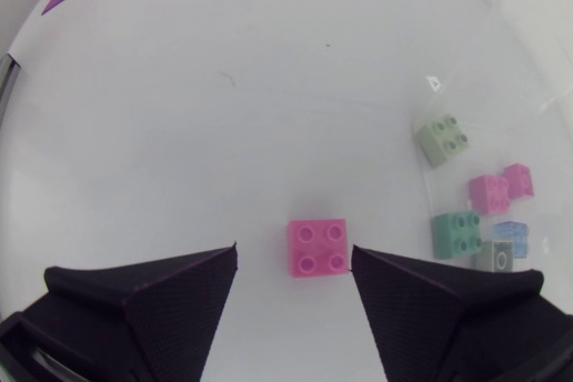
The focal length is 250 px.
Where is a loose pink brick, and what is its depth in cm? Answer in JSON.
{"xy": [319, 247], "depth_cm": 13.3}
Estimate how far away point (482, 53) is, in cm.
24.4
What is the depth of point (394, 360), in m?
0.068
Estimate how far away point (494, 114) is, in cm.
21.1
